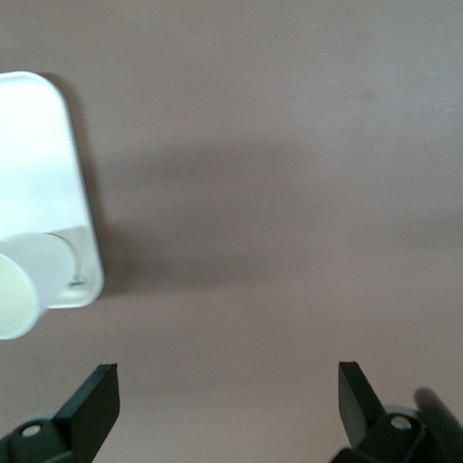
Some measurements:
Prompt: distance left right from fingers to the cup?
Options: right 20.4 cm | left 20.4 cm
Response: left 20.4 cm

Prompt: How far does the TCP still need to travel forward to reach the level of the cup?
Options: 9.8 cm | 15.6 cm
Response: 15.6 cm

